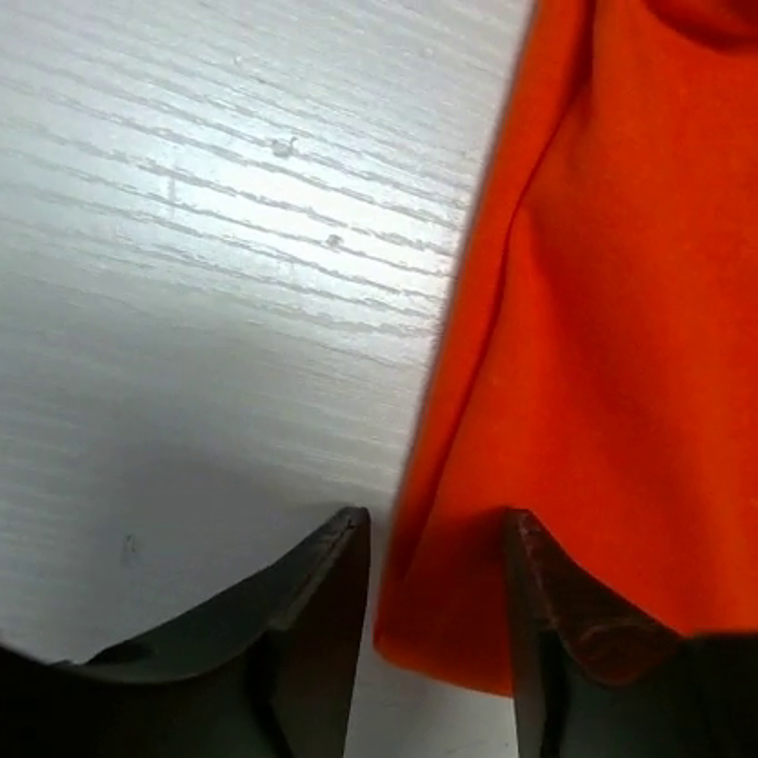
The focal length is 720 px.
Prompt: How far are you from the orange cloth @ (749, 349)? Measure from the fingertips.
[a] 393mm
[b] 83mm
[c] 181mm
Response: [b]

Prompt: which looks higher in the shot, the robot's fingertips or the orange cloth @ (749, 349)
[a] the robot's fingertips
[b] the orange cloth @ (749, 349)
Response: [b]

